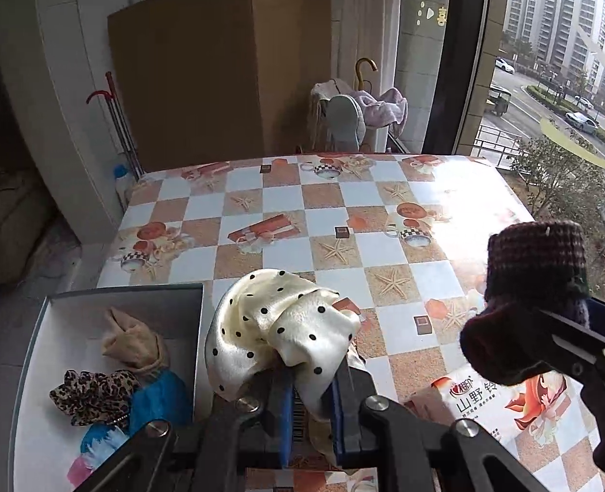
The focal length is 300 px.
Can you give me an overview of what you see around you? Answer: I'm facing a table with a checkered, seashell-patterned cover, with fabric items held up in front of it and an open box of hair accessories and other soft items on the left. A large brown panel and a chair with cloths on it are behind the table. Through a window on the right I can see a road, cars and tall buildings.
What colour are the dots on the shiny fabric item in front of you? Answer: The dots are black.
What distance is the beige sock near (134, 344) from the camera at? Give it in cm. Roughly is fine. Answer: 24 cm
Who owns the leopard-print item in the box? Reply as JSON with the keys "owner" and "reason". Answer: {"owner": null, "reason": "I can't tell who owns it from a photo."}
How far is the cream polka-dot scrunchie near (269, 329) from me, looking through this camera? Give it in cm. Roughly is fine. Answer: 10 cm
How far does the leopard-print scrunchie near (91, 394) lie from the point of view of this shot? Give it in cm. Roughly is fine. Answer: 21 cm
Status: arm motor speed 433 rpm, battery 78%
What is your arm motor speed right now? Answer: My arm motor speed is 433 rpm.
